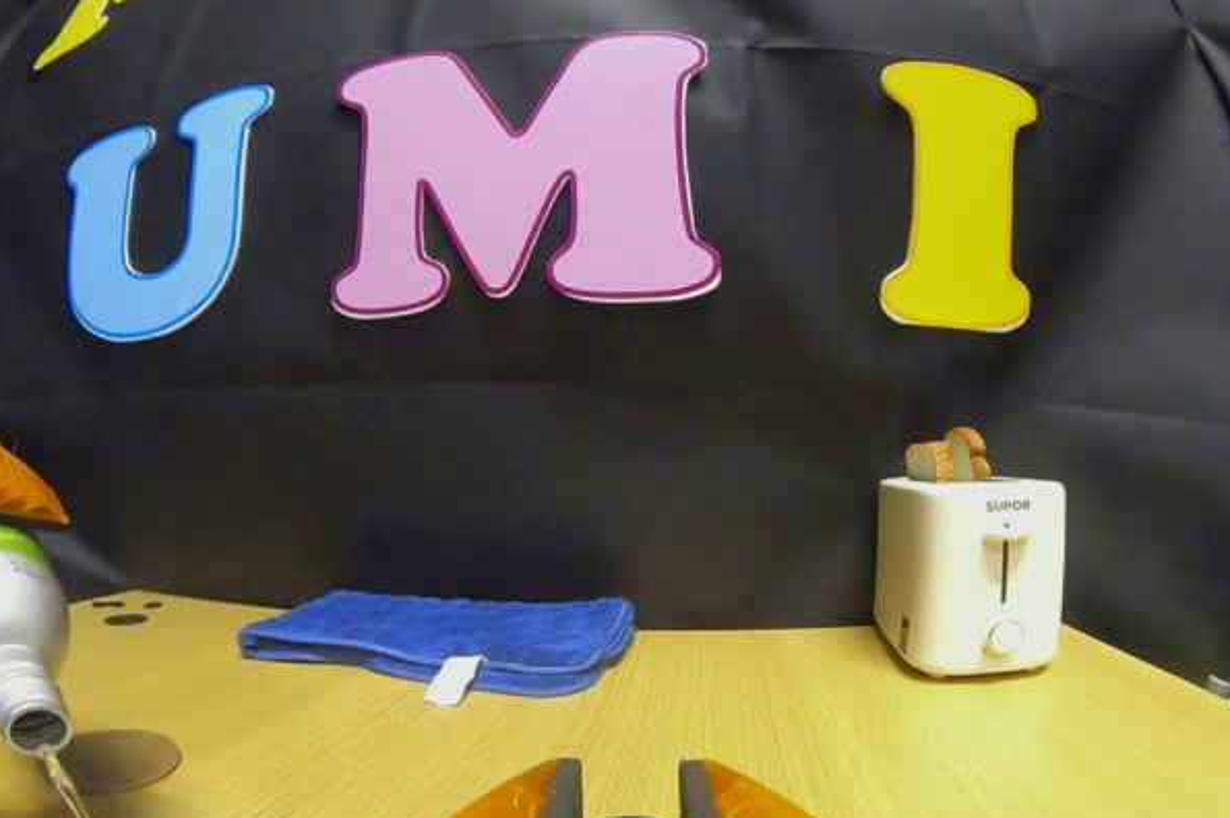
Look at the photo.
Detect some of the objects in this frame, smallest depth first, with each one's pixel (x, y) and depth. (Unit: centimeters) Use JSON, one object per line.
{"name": "white toaster", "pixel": [970, 575], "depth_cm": 45.3}
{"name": "blue towel", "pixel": [538, 649], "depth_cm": 55.6}
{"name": "pink letter M", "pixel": [610, 127], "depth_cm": 55.9}
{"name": "yellow letter I", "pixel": [956, 271], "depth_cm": 56.3}
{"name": "blue letter U", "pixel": [114, 302], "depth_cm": 59.2}

